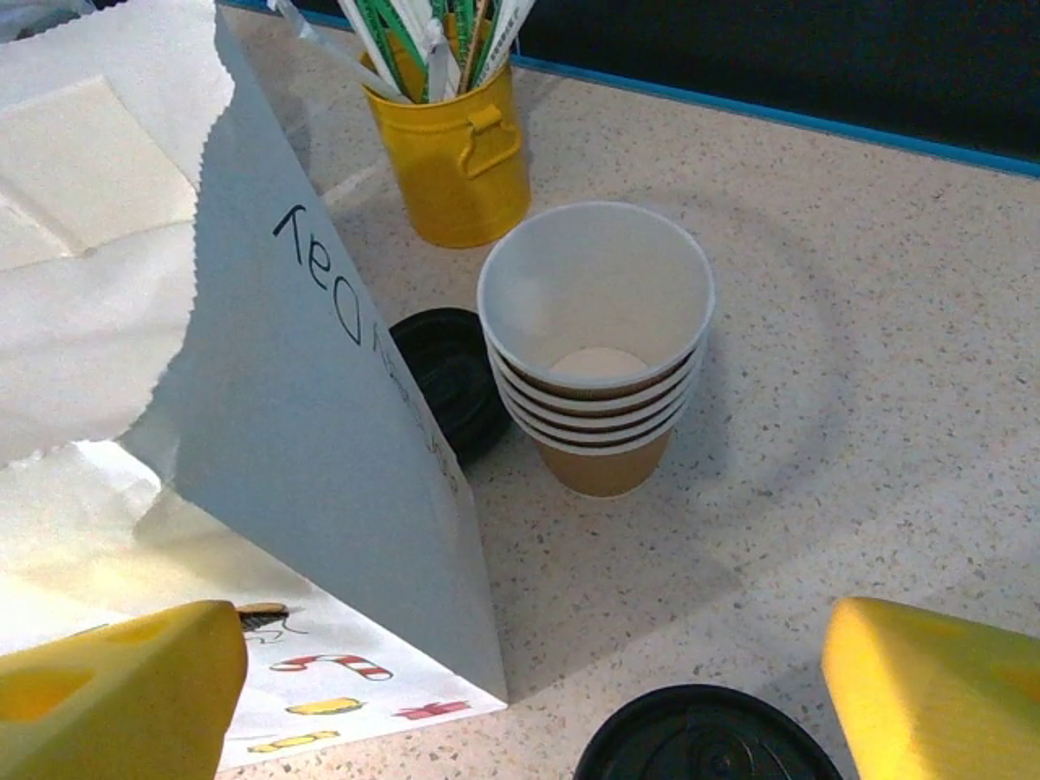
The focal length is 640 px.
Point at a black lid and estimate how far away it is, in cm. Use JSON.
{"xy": [447, 379], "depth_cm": 36.4}
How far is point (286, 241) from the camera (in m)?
0.137
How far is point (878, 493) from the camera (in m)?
0.325
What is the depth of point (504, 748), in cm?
28.9
